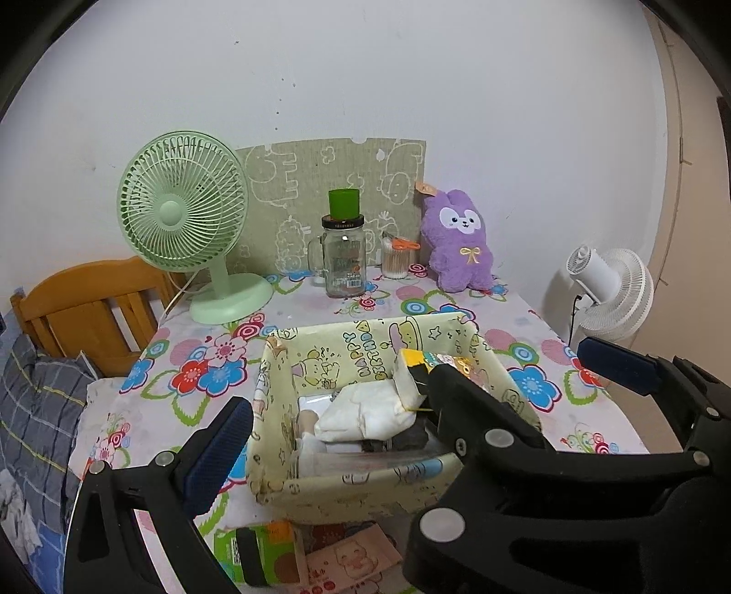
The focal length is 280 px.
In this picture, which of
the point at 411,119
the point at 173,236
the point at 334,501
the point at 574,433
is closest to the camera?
the point at 334,501

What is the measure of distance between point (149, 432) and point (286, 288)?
37.4 centimetres

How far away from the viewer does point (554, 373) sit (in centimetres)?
33.1

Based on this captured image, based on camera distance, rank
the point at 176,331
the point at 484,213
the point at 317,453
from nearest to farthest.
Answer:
the point at 317,453, the point at 176,331, the point at 484,213

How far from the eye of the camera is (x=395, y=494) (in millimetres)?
157

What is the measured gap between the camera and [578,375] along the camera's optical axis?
1.055 ft

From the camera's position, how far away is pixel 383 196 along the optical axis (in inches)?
21.83

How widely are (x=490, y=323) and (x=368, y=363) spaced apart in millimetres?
256

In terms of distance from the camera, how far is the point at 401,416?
204 millimetres

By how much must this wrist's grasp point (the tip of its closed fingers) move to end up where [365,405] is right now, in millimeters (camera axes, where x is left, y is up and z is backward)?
(2, -32, -83)

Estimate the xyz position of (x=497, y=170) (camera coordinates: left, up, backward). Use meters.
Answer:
(-0.305, 0.352, -0.543)

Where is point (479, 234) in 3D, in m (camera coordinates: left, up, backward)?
(-0.223, 0.171, -0.513)

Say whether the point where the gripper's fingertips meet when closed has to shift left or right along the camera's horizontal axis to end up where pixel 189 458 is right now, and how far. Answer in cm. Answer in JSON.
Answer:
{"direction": "left", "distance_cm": 5.5}

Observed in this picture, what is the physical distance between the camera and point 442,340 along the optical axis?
0.28 meters

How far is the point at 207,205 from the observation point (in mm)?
309

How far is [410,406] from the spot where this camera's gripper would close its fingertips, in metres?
0.09

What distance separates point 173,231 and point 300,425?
0.31m

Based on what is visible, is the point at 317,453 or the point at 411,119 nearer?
the point at 317,453

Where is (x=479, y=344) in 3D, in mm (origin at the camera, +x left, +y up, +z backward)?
(-101, -23, -242)

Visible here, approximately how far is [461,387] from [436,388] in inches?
0.65

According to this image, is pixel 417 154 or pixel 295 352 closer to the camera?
pixel 295 352

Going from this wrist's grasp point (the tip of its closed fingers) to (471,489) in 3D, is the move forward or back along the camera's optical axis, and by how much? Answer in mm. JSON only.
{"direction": "back", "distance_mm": 84}

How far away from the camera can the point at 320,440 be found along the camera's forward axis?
0.767ft

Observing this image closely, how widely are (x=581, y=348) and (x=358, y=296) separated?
0.41m

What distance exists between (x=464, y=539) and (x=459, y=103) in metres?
0.68

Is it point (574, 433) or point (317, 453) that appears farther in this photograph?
point (574, 433)

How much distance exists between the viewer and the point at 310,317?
45.6 cm
